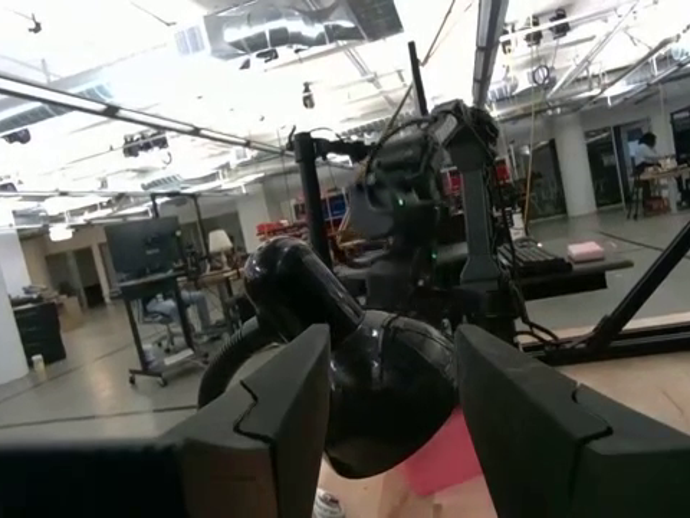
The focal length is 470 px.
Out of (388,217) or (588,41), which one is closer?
(388,217)

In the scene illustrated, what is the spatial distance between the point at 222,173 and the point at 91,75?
1747 mm

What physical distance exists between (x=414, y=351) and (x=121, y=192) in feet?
18.907

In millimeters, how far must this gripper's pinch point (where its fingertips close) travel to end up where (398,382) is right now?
206

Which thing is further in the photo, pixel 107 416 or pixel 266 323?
pixel 107 416

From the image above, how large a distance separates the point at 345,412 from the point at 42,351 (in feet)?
18.495

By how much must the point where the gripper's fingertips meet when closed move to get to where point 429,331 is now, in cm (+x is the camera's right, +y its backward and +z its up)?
(4.9, -22.6, -3.2)

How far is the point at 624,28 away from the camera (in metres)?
4.746

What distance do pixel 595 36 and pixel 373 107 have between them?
2.411 m

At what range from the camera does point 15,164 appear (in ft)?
16.299

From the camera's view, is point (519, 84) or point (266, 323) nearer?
point (266, 323)

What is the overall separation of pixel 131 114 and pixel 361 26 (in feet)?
7.658

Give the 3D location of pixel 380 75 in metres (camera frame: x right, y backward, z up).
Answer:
(0.381, -5.031, 1.979)

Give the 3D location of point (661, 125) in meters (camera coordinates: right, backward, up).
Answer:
(3.432, -4.950, 1.440)

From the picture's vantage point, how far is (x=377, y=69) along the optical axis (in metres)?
4.935

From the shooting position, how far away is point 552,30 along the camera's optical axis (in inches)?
185.06

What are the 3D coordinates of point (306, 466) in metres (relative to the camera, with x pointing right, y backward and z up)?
(-0.006, -0.077, -0.035)

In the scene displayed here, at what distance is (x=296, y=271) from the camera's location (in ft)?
1.008

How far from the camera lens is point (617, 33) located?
4788mm

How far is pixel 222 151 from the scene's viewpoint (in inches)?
213.52

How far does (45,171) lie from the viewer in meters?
5.082

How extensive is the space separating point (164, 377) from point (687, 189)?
5587 mm

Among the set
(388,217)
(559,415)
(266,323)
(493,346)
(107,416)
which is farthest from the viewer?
(107,416)

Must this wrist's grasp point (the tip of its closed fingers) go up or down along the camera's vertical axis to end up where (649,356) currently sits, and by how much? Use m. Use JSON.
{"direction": "down", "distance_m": 0.119}

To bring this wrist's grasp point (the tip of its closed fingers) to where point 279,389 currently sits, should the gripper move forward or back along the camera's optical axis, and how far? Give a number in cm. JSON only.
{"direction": "back", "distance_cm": 3.7}

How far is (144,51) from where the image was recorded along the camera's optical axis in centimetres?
385.3

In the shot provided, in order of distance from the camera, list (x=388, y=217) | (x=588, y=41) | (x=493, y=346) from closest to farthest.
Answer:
(x=493, y=346) → (x=388, y=217) → (x=588, y=41)
